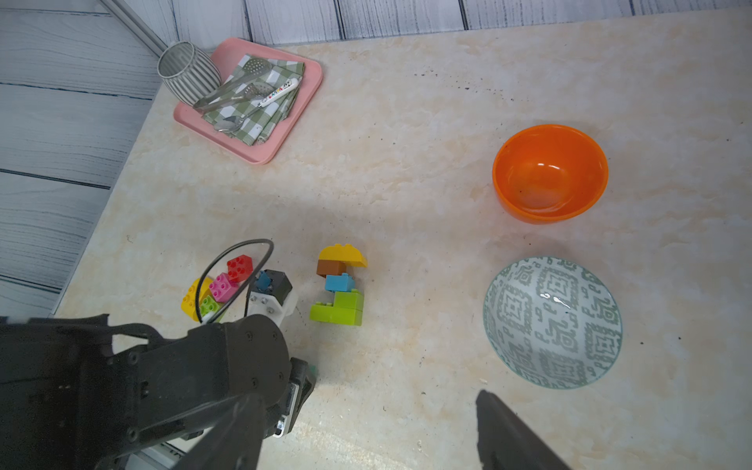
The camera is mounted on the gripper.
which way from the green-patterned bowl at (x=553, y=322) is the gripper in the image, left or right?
Left
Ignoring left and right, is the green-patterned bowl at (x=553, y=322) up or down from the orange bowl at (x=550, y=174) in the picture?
Down
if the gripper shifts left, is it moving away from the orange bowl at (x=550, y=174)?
Yes
